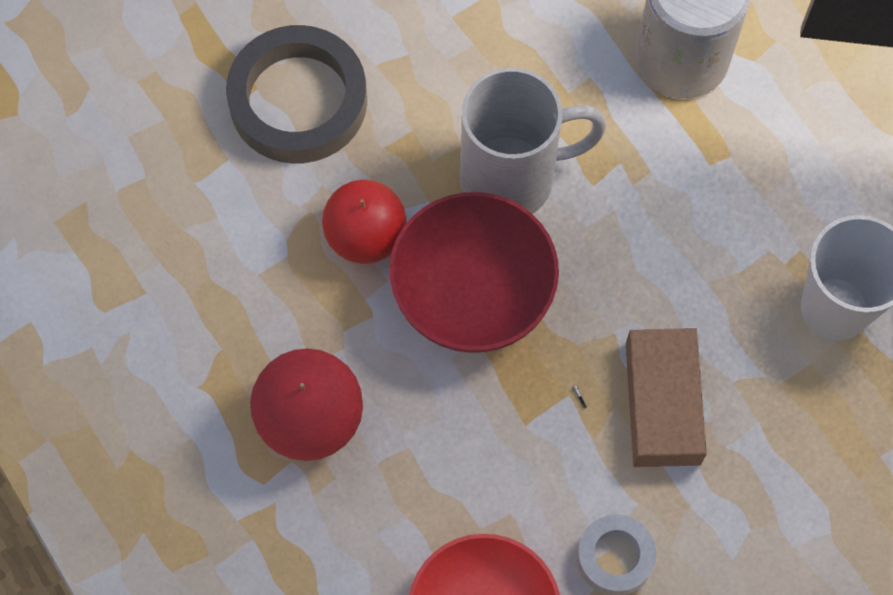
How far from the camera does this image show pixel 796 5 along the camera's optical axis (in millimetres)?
1416

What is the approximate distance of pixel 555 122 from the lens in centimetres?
127.9

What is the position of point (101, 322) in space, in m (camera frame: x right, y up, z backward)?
(-0.255, -0.018, -1.321)

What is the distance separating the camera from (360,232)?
1289mm

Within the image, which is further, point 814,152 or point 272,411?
point 814,152

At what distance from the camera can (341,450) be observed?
1287 millimetres

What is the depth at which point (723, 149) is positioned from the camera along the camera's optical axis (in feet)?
4.500

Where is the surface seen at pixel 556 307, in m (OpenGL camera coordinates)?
(0.082, -0.007, -1.326)

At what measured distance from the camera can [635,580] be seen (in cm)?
123.6

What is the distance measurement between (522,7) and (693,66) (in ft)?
0.525

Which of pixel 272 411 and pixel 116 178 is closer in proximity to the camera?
pixel 272 411

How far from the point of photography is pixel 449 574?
1.247m

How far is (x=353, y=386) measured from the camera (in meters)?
1.245

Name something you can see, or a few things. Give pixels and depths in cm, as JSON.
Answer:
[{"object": "mug", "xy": [517, 127], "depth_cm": 135.2}, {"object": "bowl", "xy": [473, 271], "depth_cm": 133.1}]

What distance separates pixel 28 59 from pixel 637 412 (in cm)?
55.1

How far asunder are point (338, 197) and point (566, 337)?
0.646 ft

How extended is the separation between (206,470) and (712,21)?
0.486 meters
